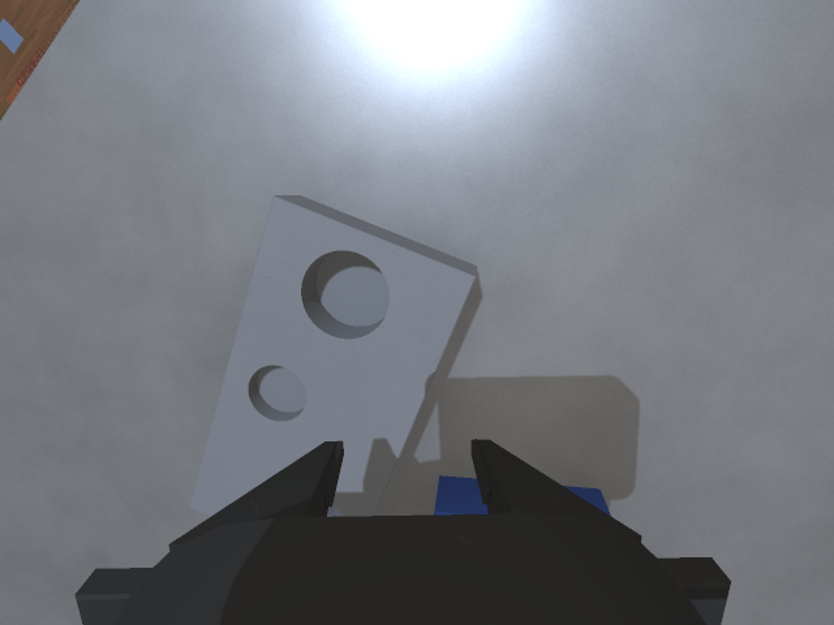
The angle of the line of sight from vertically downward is 17 deg.
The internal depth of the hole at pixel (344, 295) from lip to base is 0.6in.
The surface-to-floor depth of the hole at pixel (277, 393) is 0.3in.
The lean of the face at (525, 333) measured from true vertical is 90 deg.
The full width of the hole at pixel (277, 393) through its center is 0.9in.
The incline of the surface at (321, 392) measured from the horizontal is 0 deg.
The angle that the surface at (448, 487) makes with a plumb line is 0 deg.
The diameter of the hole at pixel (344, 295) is 1.2in.
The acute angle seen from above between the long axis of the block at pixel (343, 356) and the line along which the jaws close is 69 deg.
